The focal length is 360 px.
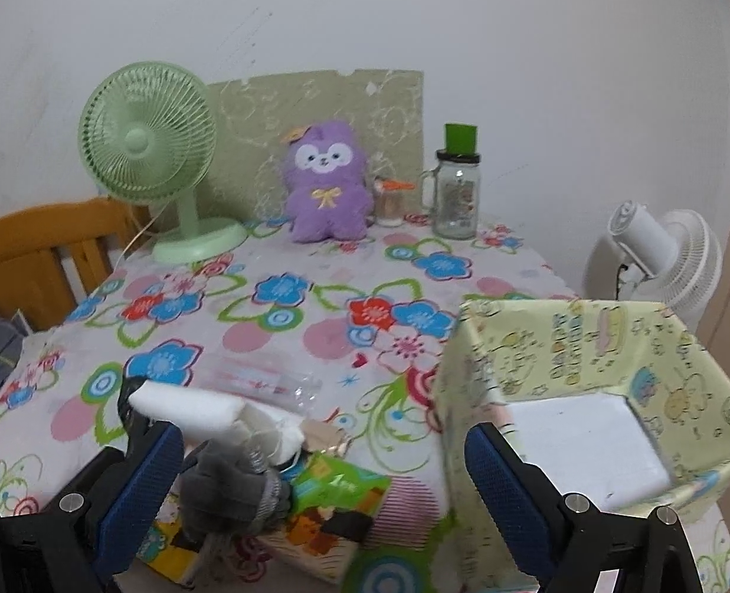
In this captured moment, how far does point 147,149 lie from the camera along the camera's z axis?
388 mm

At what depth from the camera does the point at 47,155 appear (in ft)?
1.771

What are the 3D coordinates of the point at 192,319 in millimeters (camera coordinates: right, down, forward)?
(-197, 24, 383)

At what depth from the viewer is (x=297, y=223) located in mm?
560

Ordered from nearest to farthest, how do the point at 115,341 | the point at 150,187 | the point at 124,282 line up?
the point at 115,341, the point at 150,187, the point at 124,282

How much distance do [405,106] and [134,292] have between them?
55.1cm

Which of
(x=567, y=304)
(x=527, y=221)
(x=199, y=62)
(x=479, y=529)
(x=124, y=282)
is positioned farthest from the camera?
(x=527, y=221)

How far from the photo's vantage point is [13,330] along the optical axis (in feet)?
2.016

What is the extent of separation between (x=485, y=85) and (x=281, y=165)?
422mm

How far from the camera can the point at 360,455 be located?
0.235 meters

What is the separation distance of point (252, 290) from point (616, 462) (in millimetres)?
426

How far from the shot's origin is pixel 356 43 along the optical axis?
1.754ft

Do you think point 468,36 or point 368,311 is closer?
point 368,311

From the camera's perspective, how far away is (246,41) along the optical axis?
1.682 feet

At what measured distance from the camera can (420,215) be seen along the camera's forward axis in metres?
0.691

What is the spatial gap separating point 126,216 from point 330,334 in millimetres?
546

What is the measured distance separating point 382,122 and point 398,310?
0.398m

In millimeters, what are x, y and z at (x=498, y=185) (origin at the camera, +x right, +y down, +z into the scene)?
(273, -225, 679)

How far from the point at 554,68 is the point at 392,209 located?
0.468 m

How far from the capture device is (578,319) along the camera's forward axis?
0.225m

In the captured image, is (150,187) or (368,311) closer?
(368,311)

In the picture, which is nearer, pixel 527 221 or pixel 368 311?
pixel 368 311

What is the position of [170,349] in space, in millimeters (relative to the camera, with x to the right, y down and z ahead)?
(-201, 53, 336)
